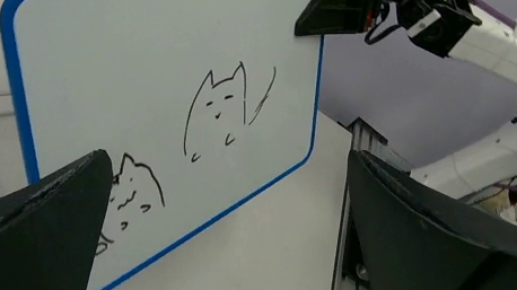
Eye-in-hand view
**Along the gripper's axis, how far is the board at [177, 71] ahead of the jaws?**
13.0 centimetres.

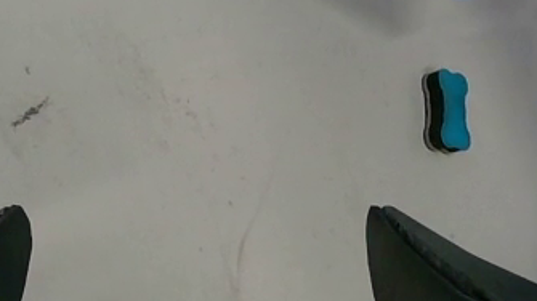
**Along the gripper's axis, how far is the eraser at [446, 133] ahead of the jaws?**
27.8 centimetres.

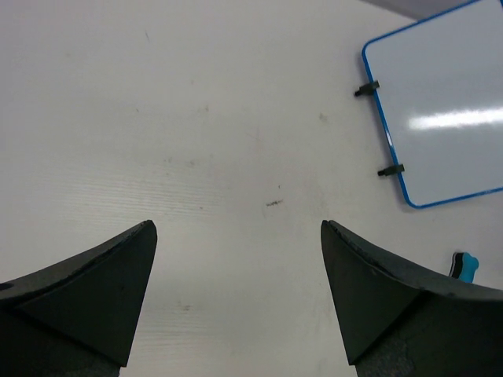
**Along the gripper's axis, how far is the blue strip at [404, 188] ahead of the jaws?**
25.0 centimetres.

